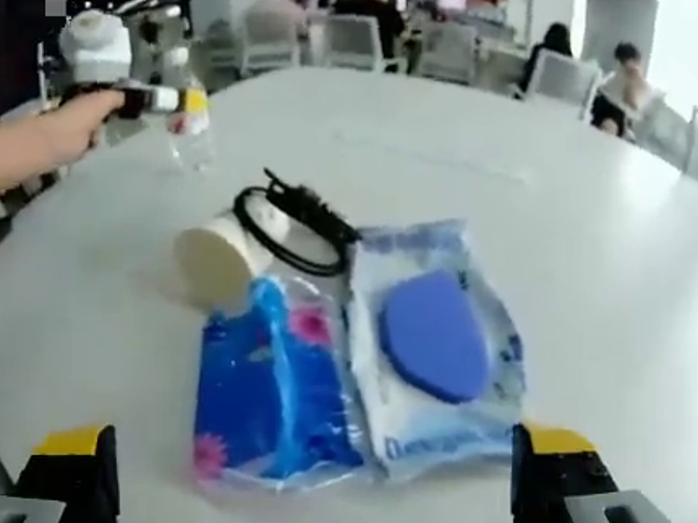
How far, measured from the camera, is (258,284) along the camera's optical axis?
0.700ft

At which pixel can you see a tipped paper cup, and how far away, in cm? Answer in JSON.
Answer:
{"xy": [217, 255], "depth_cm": 22.5}

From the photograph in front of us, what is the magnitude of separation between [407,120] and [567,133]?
0.433 m

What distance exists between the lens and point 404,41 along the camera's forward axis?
2297 mm

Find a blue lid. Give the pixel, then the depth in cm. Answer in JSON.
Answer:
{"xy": [434, 344], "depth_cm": 22.0}

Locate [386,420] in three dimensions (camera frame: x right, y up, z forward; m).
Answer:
(0.022, -0.086, 0.174)

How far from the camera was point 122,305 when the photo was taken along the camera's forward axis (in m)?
0.251

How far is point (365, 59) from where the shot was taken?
6.963 feet

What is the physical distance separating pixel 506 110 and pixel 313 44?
248.6cm

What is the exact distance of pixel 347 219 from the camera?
0.347 m

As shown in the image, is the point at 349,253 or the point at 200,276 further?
the point at 349,253

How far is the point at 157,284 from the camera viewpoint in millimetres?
273

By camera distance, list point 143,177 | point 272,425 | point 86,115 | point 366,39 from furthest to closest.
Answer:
point 366,39, point 143,177, point 86,115, point 272,425

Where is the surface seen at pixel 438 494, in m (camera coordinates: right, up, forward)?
(0.054, -0.129, 0.156)

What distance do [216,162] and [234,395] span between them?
1.228 ft

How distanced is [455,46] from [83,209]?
2.909m

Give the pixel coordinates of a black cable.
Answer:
(292,211)

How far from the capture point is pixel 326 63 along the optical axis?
91.04 inches

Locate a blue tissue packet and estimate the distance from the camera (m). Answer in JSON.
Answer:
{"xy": [272, 384], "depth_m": 0.175}

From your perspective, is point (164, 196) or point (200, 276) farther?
point (164, 196)

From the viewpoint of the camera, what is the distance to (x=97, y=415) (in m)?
0.174
